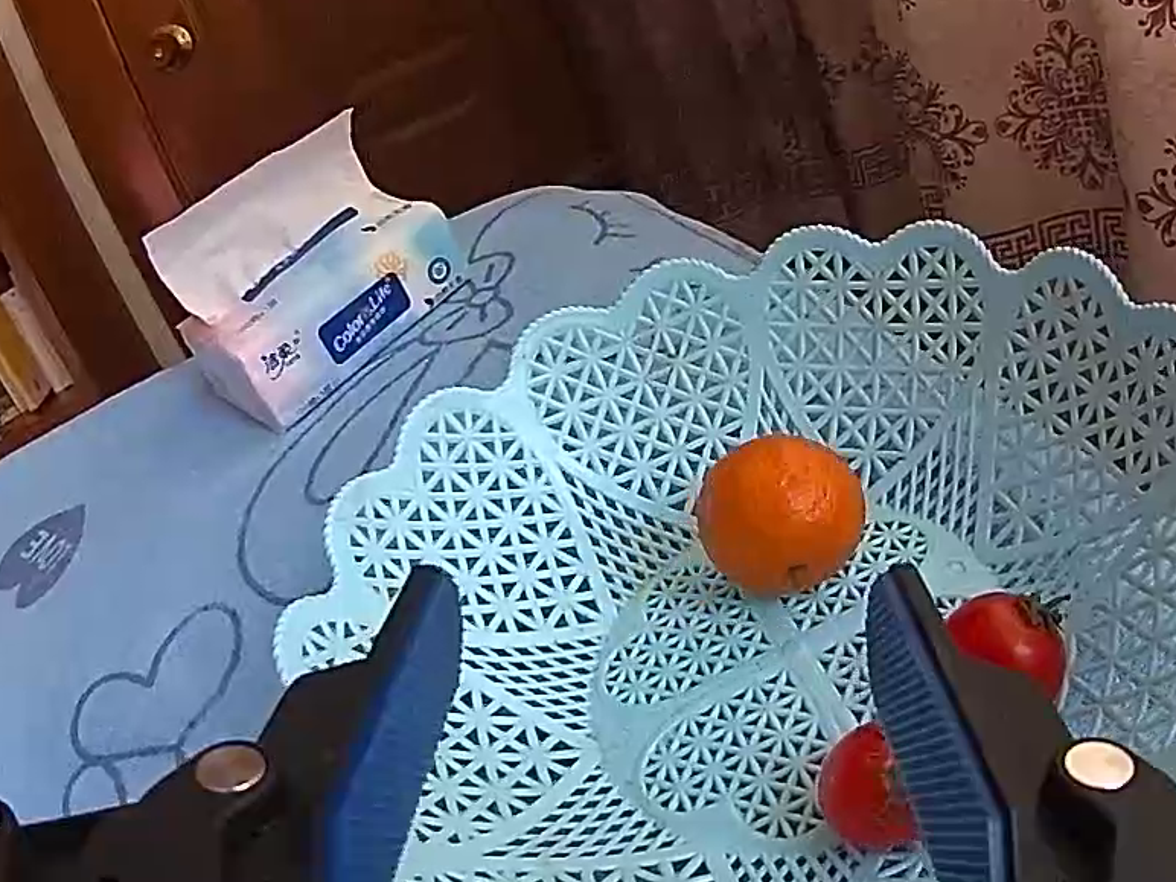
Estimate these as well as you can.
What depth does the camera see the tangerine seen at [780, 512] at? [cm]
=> 21.8 centimetres.
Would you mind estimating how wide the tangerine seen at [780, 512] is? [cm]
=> I'd estimate 4.0 centimetres.
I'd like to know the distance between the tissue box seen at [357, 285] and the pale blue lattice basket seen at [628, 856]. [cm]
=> roughly 30.8 centimetres
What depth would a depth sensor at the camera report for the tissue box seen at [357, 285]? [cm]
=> Its depth is about 41.9 centimetres.
